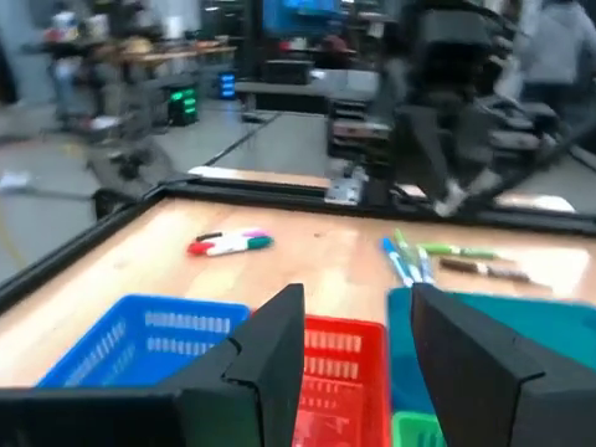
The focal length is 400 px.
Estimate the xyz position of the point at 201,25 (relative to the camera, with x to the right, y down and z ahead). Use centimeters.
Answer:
(-104.3, -215.2, 441.7)

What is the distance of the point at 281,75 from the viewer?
1035 mm

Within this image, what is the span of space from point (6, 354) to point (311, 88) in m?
0.845

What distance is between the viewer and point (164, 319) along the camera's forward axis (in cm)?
35.0

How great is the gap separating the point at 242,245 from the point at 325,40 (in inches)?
27.68

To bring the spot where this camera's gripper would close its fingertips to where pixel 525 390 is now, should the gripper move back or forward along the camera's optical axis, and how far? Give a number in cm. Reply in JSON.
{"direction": "back", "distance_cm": 5.4}

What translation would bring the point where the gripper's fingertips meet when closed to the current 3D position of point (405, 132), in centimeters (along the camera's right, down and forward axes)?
(6.8, -9.1, 20.2)

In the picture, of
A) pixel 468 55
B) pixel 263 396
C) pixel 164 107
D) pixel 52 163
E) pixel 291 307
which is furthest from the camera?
pixel 164 107

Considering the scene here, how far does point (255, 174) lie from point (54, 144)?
13.355 ft

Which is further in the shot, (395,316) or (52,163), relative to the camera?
(52,163)

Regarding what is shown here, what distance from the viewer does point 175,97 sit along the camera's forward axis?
4421 millimetres

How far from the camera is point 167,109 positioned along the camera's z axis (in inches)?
174.59

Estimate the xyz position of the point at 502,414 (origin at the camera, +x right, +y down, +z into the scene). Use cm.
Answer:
(3.2, 3.0, 6.1)

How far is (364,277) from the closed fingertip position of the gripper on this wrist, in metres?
0.391

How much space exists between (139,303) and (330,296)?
203 millimetres

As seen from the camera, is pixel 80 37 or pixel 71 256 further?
pixel 80 37

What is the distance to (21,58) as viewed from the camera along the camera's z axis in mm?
4303

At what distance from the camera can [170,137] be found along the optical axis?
4.052 m

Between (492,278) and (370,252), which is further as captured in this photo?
(370,252)

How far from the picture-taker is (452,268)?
1.663 feet

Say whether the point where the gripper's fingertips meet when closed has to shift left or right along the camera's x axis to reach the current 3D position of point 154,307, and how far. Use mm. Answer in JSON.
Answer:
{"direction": "left", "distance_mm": 138}

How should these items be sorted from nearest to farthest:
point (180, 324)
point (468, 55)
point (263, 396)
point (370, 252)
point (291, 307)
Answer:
point (263, 396)
point (291, 307)
point (468, 55)
point (180, 324)
point (370, 252)

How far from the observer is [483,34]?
0.968 ft

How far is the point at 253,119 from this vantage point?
113.2 cm

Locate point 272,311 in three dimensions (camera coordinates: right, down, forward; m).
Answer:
(-0.005, 0.019, 0.087)

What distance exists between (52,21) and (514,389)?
490.1 centimetres

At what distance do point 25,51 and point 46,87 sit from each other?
14.65 inches
